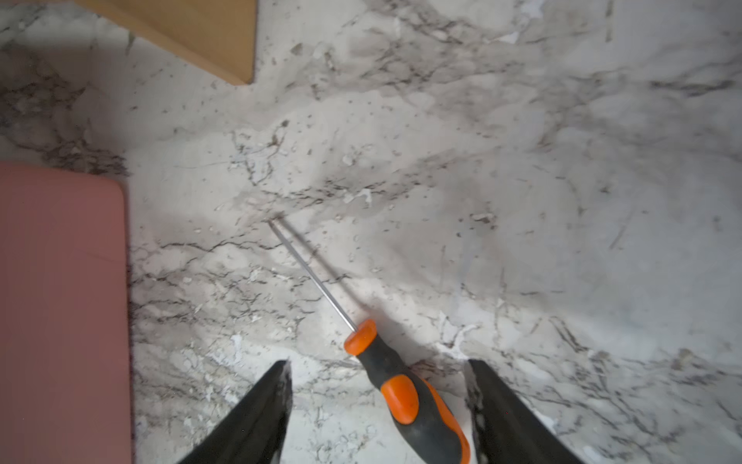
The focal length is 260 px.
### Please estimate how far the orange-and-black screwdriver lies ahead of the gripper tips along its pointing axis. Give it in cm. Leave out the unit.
0.6

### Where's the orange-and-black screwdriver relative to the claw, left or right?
right

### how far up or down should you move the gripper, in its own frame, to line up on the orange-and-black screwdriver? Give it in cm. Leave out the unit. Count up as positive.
-4.0

